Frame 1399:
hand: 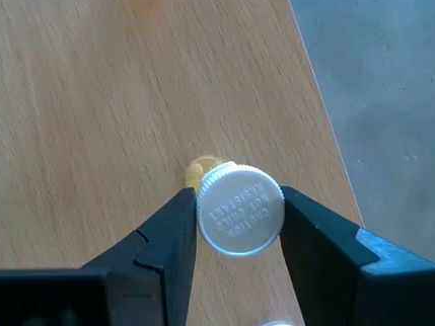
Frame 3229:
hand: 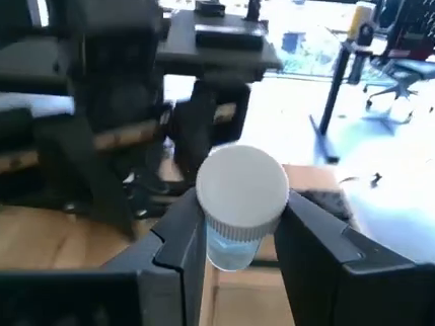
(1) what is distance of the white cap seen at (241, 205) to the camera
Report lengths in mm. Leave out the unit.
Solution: 88
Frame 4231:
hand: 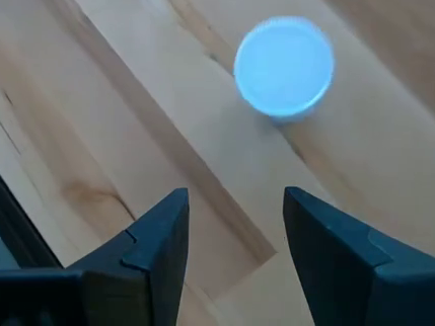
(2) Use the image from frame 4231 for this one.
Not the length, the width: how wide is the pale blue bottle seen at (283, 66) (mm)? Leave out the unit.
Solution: 27
